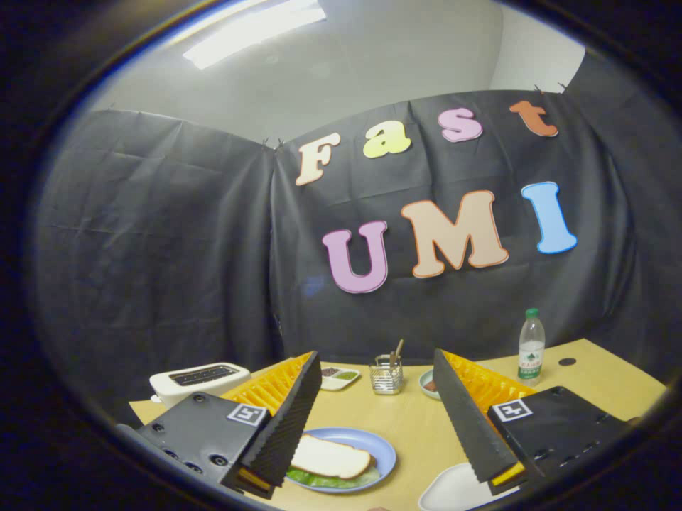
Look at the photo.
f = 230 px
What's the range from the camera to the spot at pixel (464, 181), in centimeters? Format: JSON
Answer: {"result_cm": 80.5}
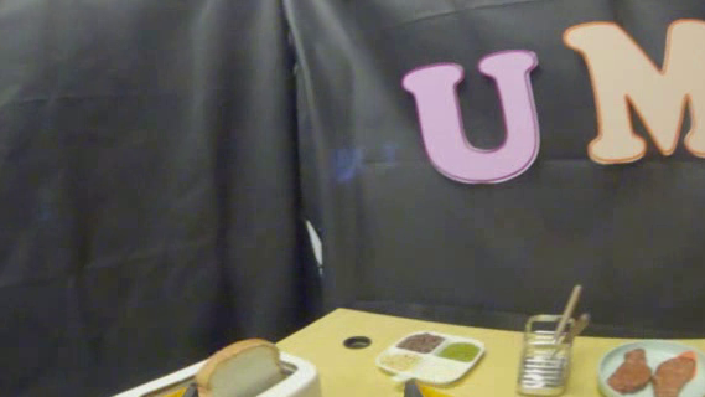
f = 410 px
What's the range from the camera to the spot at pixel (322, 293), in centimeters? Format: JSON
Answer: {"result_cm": 106.9}
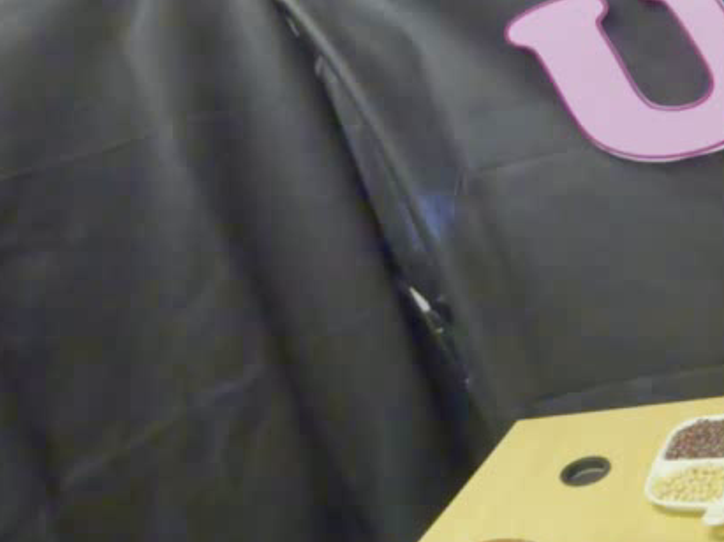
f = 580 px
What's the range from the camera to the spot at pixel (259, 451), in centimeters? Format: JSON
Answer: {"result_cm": 65.7}
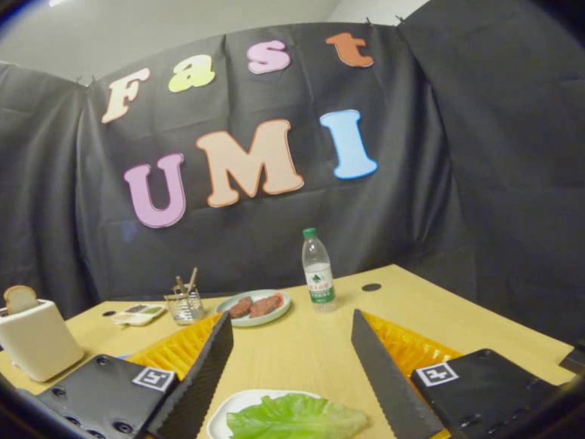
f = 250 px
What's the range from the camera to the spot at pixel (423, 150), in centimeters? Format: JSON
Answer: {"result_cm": 80.5}
